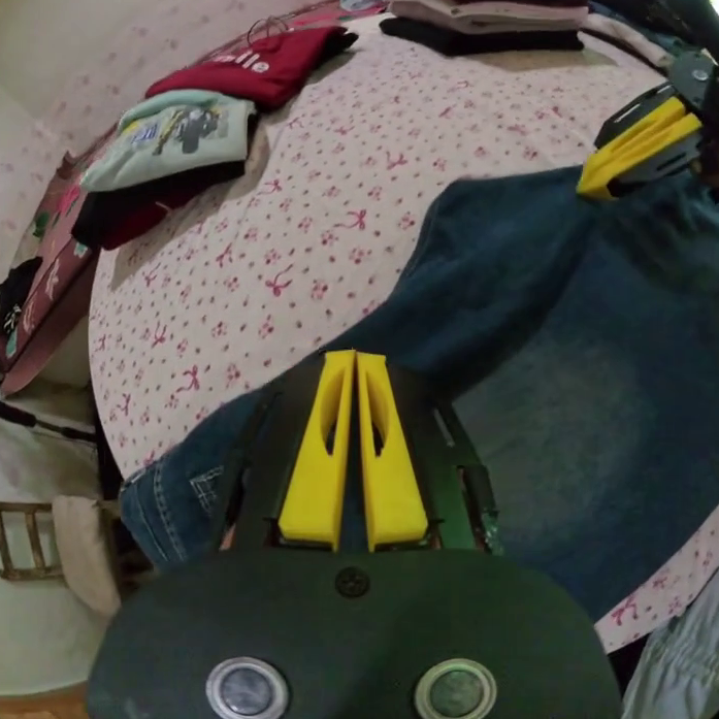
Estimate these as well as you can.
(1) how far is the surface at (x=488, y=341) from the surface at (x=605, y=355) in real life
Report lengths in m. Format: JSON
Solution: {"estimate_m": 0.100}
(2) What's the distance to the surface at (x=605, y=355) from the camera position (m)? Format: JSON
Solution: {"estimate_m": 0.181}
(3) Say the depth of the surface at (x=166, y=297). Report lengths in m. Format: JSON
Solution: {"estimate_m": 0.341}
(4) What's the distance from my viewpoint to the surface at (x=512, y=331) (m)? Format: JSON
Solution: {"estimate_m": 0.209}
